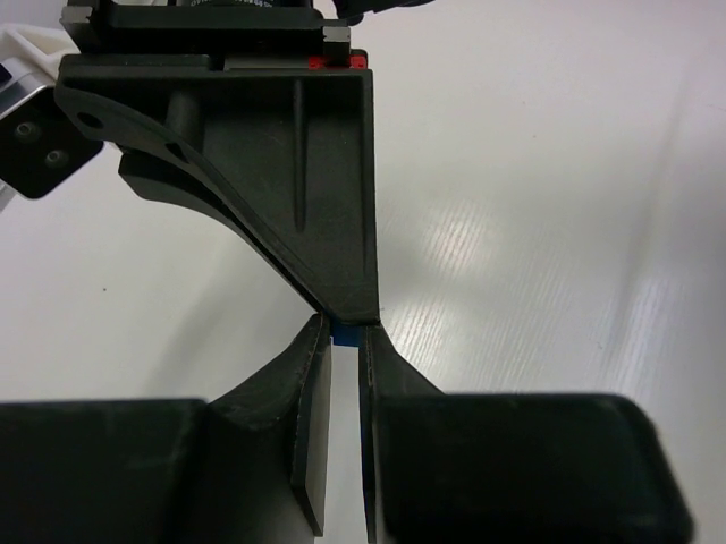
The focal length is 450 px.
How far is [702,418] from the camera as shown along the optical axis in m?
0.335

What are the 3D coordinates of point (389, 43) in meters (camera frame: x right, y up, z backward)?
(0.025, 0.252, -0.487)

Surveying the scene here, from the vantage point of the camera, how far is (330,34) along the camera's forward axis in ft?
0.461

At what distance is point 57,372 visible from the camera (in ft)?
1.253

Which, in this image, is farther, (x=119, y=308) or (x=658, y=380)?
(x=119, y=308)

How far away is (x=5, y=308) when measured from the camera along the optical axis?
40.7 centimetres

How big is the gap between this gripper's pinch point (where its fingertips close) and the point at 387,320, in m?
0.231

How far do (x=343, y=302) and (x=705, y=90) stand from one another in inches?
19.74

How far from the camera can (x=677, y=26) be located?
471 millimetres

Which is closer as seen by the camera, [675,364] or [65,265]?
[675,364]

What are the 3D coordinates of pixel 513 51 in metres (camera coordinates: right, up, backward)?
(0.156, 0.237, -0.473)

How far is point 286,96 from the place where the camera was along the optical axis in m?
0.142

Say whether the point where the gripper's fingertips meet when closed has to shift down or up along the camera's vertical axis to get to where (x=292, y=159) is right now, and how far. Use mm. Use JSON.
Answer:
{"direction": "up", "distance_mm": 54}

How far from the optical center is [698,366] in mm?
348

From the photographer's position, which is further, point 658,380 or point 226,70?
point 658,380

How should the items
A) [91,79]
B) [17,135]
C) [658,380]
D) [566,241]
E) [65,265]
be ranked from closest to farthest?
[91,79] → [17,135] → [658,380] → [566,241] → [65,265]

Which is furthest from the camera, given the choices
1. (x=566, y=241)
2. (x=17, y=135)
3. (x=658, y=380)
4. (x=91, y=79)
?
(x=566, y=241)

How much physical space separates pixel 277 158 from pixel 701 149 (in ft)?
1.472

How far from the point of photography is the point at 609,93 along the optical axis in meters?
0.445

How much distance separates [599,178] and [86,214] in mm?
496

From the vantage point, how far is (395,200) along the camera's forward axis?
0.418 m

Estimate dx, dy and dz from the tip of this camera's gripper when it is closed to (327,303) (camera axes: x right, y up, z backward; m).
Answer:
(-0.005, 0.010, 0.020)

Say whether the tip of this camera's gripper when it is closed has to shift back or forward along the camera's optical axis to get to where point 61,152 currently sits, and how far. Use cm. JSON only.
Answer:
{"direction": "forward", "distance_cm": 3.5}

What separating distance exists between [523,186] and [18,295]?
1.582 feet

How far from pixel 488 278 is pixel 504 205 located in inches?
2.90

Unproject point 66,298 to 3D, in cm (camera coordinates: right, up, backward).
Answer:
(-27.8, -2.4, -40.6)

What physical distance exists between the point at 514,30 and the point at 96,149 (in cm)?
45.6
